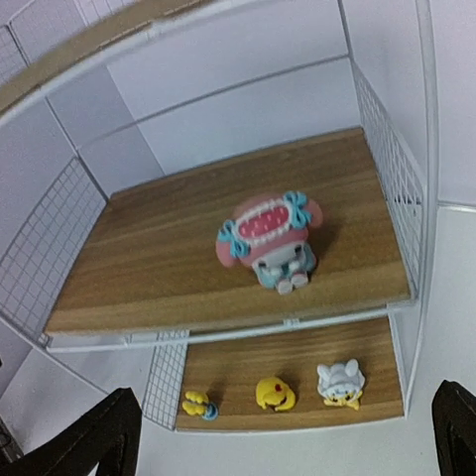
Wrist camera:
Which is safer from a crop that removes the bottom part of the photo, the small yellow toy near column 275, row 394 or the pink toy near column 266, row 237?
=> The pink toy
Would an on-camera flash light the pink toy near column 266, row 237 less strongly than the small yellow toy near column 275, row 394?
=> No
Treating the image as a 2D array with row 0 at the bottom, is the pink toy near column 266, row 237 in a lower-numbered row than the small yellow toy near column 275, row 394?
=> No
